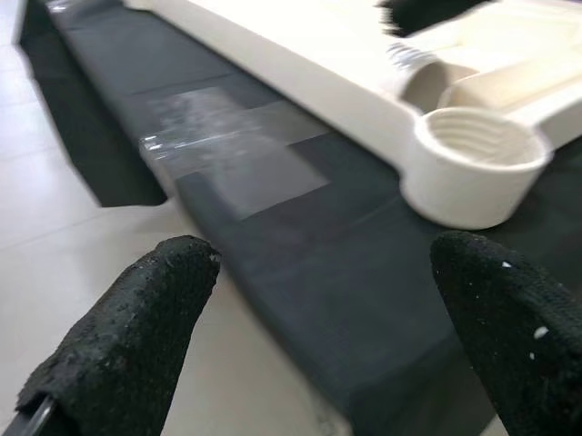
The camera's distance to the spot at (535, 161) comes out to 18.2cm.
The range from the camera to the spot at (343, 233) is 21.4cm.
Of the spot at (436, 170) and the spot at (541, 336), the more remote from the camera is the spot at (436, 170).
